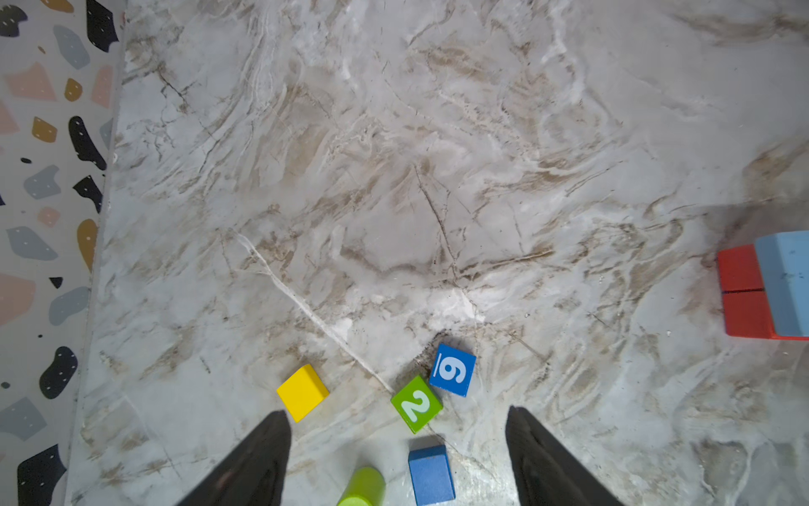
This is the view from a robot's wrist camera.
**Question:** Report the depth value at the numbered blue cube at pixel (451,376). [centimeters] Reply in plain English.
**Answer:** The numbered blue cube at pixel (451,376) sits 22.0 cm from the camera.

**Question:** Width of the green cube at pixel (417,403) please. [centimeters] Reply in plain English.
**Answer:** The width across the green cube at pixel (417,403) works out to 2.9 cm.

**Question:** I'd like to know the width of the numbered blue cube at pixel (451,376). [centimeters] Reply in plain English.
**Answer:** Side to side, the width of the numbered blue cube at pixel (451,376) is about 2.9 cm.

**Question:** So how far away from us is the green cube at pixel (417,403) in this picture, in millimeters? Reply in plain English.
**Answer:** Relative to the camera, the green cube at pixel (417,403) sits at a depth of 220 mm.

